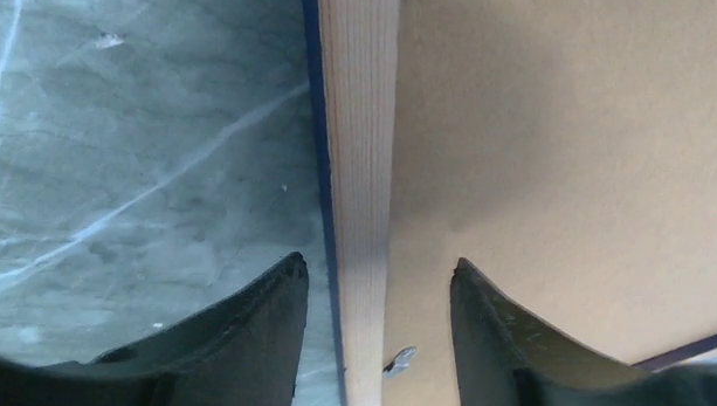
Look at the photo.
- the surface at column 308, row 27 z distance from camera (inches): 4.3
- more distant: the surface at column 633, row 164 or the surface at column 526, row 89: surface at column 633, row 164
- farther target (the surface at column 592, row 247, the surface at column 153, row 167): surface at column 592, row 247
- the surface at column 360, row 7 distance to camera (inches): 3.5
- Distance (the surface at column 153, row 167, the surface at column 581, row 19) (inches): 4.2
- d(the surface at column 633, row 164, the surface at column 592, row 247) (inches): 1.8
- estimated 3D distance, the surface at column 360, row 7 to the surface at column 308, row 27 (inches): 0.9
